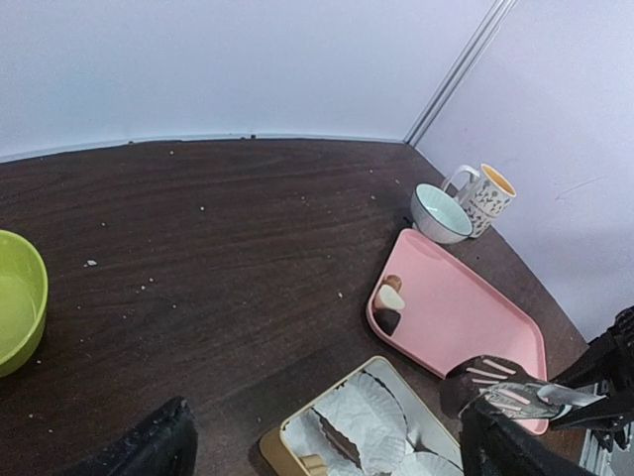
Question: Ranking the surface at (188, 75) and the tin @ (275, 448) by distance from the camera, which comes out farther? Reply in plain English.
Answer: Between the surface at (188, 75) and the tin @ (275, 448), the more distant from the lens is the surface at (188, 75).

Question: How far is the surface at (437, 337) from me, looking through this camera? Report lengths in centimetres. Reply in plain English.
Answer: Seen from the camera, the surface at (437, 337) lies at a depth of 37.3 cm.

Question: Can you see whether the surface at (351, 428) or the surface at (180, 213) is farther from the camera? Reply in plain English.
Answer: Of the surface at (351, 428) and the surface at (180, 213), the one sitting further away is the surface at (180, 213).

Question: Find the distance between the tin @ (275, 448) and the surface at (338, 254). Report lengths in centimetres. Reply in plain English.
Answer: Going straight from the tin @ (275, 448) to the surface at (338, 254) covers 24.8 cm.

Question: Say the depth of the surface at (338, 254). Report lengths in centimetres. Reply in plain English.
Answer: In this image, the depth of the surface at (338, 254) is roughly 40.0 cm.

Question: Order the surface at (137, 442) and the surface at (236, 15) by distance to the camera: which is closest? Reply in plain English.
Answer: In this photo, of the surface at (137, 442) and the surface at (236, 15), the one closer to the camera is the surface at (137, 442).

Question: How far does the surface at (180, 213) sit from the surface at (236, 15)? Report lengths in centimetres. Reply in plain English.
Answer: Taking depth into account, the surface at (236, 15) and the surface at (180, 213) are 26.7 cm apart.

